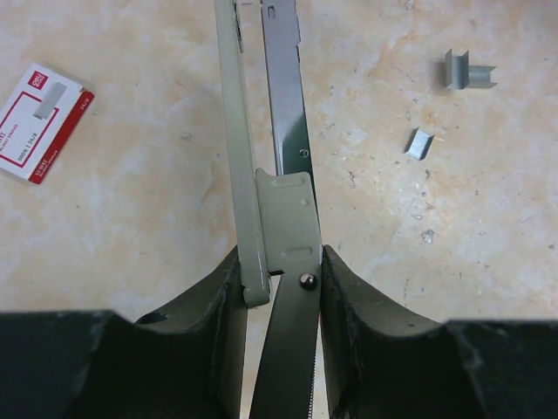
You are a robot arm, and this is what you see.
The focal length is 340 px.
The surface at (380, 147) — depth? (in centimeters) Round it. 24cm
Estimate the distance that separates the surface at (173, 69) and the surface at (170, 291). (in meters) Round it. 0.15m
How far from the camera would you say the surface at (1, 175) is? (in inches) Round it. 9in
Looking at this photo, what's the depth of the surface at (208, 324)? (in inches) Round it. 3in
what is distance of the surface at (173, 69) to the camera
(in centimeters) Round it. 23cm
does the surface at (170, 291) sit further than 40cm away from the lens no
